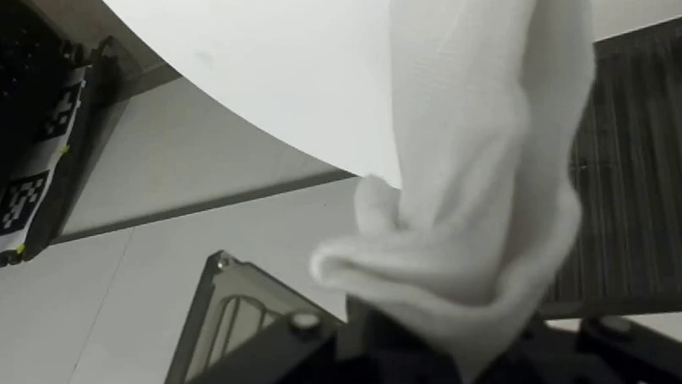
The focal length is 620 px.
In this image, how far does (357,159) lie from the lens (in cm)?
67.6

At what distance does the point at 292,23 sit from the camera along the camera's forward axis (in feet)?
1.779

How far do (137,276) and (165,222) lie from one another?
0.396 ft

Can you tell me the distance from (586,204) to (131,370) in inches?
32.38

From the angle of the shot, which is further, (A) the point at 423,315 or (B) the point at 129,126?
(B) the point at 129,126

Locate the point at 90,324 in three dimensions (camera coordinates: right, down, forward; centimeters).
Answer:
(-46.6, 24.6, 111.9)

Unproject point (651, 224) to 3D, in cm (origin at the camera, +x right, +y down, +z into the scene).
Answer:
(16.7, 1.8, 34.7)

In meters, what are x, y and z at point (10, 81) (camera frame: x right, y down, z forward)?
(-0.831, -0.278, 1.516)

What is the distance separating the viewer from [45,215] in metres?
1.434

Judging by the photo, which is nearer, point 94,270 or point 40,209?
point 94,270

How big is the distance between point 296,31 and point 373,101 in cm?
10.4

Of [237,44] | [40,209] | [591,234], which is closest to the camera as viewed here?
[591,234]

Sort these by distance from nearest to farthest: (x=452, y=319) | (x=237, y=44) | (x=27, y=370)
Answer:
(x=452, y=319), (x=237, y=44), (x=27, y=370)

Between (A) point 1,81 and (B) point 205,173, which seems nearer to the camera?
(B) point 205,173

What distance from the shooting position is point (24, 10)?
1.607 m

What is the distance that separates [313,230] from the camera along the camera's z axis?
957 millimetres

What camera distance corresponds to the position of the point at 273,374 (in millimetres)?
102

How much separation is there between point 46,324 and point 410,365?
1.274 meters

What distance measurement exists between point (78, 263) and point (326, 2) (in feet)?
3.234

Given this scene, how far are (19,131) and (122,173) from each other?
33.1 centimetres

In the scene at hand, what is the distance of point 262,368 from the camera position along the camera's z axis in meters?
0.104

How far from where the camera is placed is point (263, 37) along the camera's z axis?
559mm

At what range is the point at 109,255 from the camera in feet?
4.049
